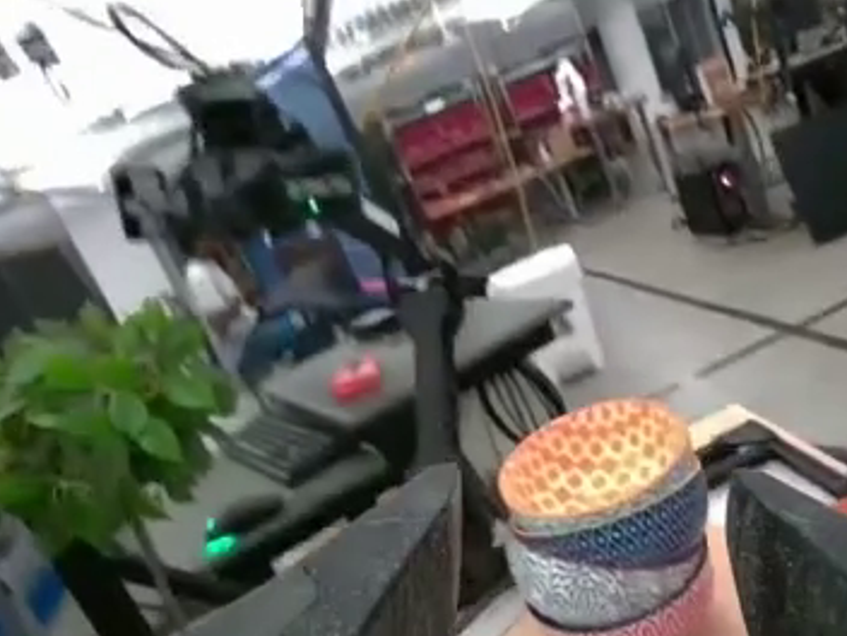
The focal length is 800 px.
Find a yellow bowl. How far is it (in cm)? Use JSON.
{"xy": [588, 468], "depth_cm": 50.9}
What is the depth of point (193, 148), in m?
0.633
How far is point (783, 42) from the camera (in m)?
4.257
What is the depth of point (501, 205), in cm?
505.7
